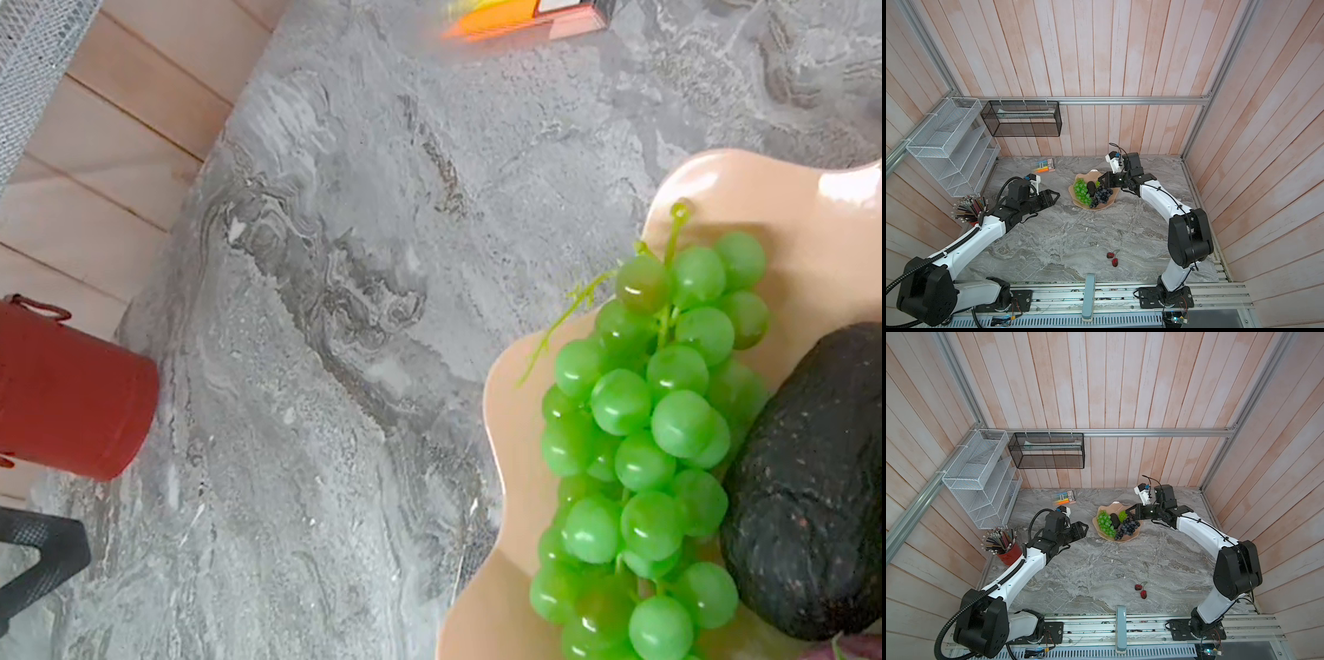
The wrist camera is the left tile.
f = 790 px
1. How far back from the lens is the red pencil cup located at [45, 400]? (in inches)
It's roughly 21.7 inches from the lens.
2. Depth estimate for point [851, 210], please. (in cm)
24.6 centimeters or so.
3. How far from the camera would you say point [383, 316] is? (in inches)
About 18.3 inches from the camera.
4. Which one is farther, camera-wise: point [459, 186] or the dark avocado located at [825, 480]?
The more distant is point [459, 186].
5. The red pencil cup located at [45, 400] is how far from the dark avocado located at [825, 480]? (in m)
0.497 meters
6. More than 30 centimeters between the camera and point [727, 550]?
no
